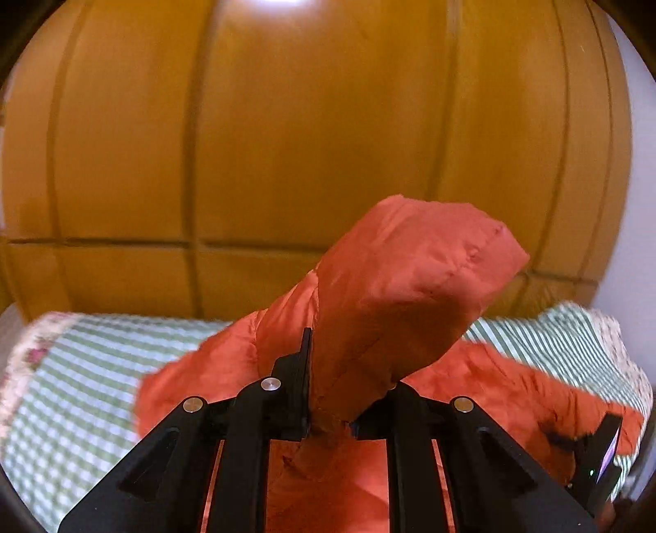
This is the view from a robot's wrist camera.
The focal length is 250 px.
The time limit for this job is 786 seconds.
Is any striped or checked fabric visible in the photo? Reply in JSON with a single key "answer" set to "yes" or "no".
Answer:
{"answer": "yes"}
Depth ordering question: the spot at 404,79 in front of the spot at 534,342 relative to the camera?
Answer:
yes
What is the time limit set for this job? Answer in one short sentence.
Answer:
The time limit is 786 seconds.
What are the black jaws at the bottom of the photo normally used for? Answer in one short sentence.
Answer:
They are used for gripping and holding objects.
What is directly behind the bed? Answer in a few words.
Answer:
A padded-looking, orange-brown headboard
